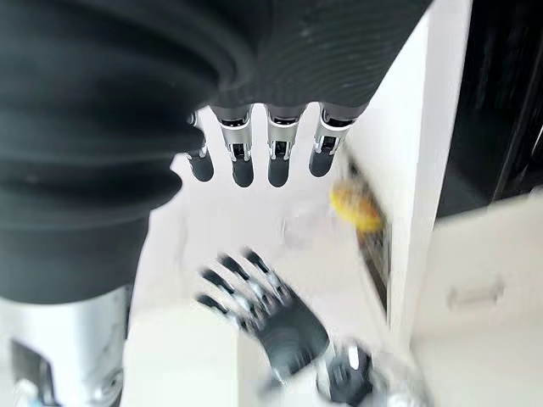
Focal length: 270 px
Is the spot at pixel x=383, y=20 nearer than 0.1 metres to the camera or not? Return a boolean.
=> true
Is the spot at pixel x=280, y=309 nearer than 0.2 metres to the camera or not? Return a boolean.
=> false
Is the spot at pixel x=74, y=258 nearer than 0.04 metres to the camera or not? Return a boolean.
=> false
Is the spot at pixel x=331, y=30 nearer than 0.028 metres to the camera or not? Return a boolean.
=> false
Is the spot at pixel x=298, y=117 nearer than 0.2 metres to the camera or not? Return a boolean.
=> true
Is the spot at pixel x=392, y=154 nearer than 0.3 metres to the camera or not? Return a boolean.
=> false
